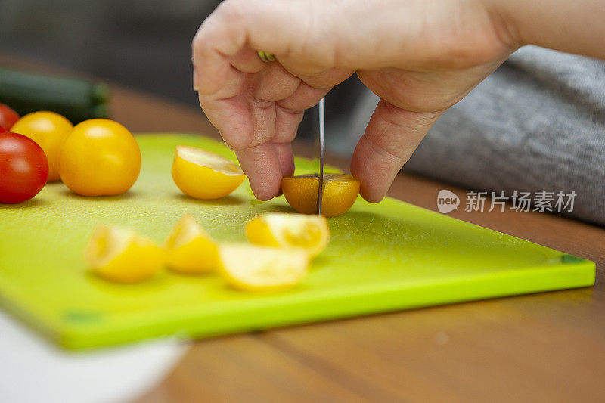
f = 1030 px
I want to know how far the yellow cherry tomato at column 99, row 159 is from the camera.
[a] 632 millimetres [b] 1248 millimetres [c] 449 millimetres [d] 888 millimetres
[c]
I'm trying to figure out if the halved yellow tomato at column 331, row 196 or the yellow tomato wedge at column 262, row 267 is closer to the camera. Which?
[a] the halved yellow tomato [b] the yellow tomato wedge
[b]
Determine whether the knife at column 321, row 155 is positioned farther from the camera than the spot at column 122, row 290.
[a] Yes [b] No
[a]
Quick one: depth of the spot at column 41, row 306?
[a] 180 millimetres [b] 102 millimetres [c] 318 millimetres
[c]
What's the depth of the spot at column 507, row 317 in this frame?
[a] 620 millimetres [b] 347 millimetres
[b]
